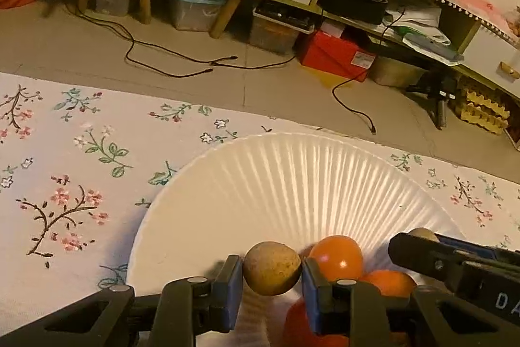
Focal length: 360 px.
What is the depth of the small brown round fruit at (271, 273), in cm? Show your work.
Real size ~ 2.3 cm
Opposite edges: (271, 296), (273, 241)
Size in pixels = sqrt((273 - 271)**2 + (296 - 241)**2) = 55 px
Depth = focal length * real size / size in pixels = 360 * 2.3 / 55 = 15.1 cm
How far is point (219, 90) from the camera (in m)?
0.851
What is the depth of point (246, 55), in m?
1.001
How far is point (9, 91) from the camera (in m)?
0.213
